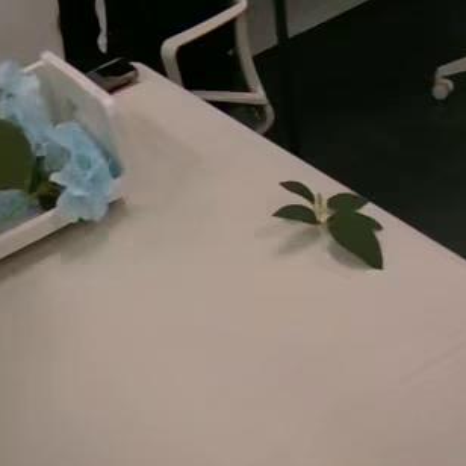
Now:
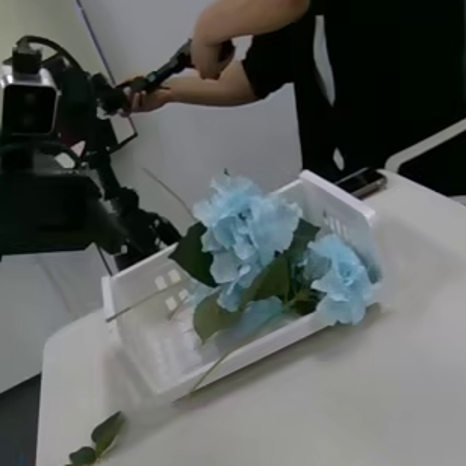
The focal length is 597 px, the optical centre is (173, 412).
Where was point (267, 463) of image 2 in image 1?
[7, 367]
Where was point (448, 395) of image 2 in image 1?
[182, 291]
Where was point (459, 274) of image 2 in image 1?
[198, 172]
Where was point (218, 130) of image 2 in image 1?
out of view
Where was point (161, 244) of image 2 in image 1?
out of view
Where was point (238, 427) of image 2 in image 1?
out of view
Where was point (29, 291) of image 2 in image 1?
out of view
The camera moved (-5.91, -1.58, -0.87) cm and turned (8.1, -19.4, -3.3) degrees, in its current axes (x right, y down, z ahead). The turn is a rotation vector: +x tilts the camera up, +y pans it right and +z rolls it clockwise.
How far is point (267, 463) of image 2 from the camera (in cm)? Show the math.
Match in image 1: (7, 367)
Lens distortion: small
With the camera's turn undone = (7, 367) rotated by (-8.1, 19.4, 3.3) degrees = (214, 449)
Disparity in x = 214 − 267 = -53 px
Pixels from centre = 214 − 173 = 41 px
Depth = (focal length × move right − pixels from centre × move ahead) / disparity = (597 × (-5.91) − 41 × (-0.87)) / (-53) = (-3528.27 − (-35.67)) / (-53) = -3492.6 / (-53) = 65.9 cm
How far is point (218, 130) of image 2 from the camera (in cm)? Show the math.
Match in image 1: out of view, so can't triangulate
Depth ≈ 223.4 cm
